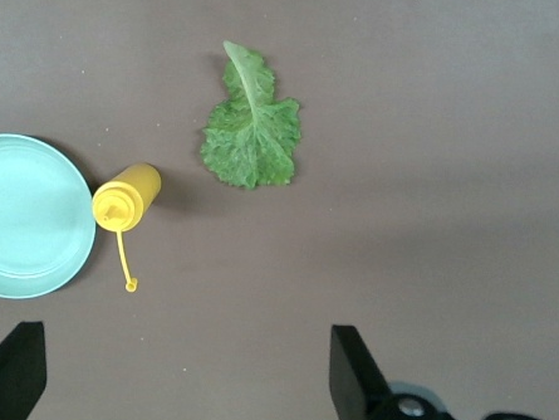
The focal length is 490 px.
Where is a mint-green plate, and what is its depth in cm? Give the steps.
Pixel: (10, 201)
Endpoints: (11, 135), (11, 297)
Size in pixels = 297 - 135 = 162 px
True size ≈ 19.6 cm
Depth = focal length · true size / size in pixels = 490 · 19.6 / 162 = 59.3 cm
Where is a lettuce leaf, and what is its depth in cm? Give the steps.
Pixel: (253, 135)
Endpoints: (240, 187), (268, 67)
Size in pixels = √((268 - 240)² + (187 - 67)²) = 123 px
True size ≈ 14.2 cm
Depth = focal length · true size / size in pixels = 490 · 14.2 / 123 = 56.6 cm
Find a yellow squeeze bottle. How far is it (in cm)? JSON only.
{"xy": [122, 200], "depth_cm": 43.1}
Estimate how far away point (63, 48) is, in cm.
56.3
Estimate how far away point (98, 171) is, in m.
0.583
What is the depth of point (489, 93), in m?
0.566
